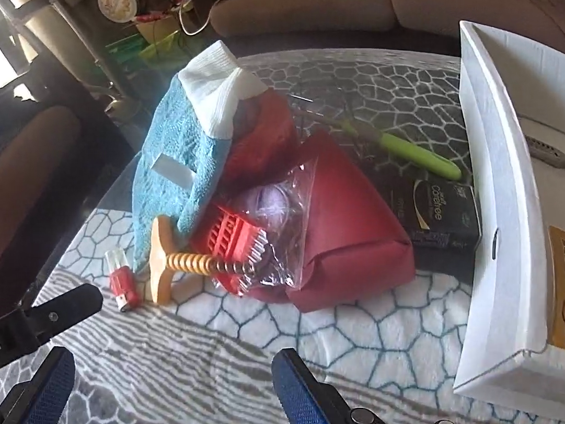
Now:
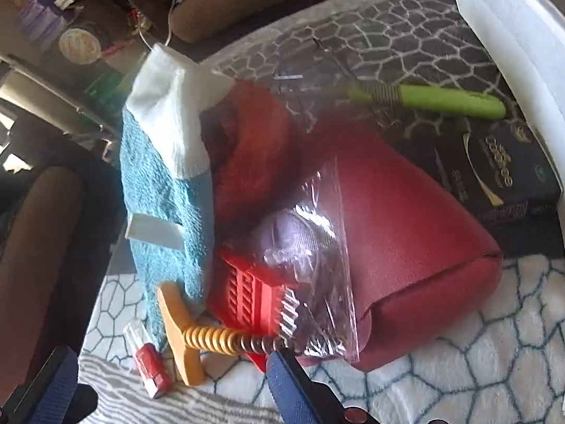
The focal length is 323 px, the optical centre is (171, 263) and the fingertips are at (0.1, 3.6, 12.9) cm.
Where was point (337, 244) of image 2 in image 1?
[303, 211]
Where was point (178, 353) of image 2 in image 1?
[155, 274]
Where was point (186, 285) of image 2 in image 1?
[180, 220]
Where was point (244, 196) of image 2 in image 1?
[247, 166]
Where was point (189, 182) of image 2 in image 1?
[217, 141]
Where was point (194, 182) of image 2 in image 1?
[220, 142]
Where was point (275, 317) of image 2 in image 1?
[246, 250]
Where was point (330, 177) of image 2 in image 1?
[309, 170]
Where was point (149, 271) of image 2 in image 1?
[145, 208]
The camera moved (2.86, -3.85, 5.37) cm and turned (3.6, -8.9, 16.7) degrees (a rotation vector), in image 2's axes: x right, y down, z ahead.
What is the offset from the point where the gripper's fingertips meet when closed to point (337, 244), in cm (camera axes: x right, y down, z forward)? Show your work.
In image 1: (303, 211)
Lens distortion: too large to triangulate
Estimated depth: about 12.1 cm
Right of the camera: about 6.9 cm
Down from the camera: about -0.8 cm
Offset = (right, down, depth) - fingertips = (6.9, -0.8, 12.1) - (0.1, 3.6, 12.9) = (6.8, -4.4, -0.8) cm
Between the fingers? no
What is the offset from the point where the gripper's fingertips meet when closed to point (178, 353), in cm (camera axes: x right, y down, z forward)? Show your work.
In image 1: (155, 274)
Lens distortion: small
Without the rotation = (155, 274) rotated by (-3.6, 8.9, -16.7) degrees = (212, 291)
Disparity in y = 291 - 353 = -62 px
Pixels from centre = 291 - 263 = 28 px
Depth = (focal length * move down - pixels from centre * move ahead) / disparity = (323 * (-3.85) - 28 * 5.37) / (-62) = (-1243.55 - 150.36) / (-62) = -1393.91 / (-62) = 22.5 cm
Right of the camera: about 0.5 cm
Down from the camera: about 6.4 cm
Offset = (right, down, depth) - fingertips = (0.5, 6.4, 22.5) - (0.1, 3.6, 12.9) = (0.4, 2.8, 9.6) cm
Between the fingers? no
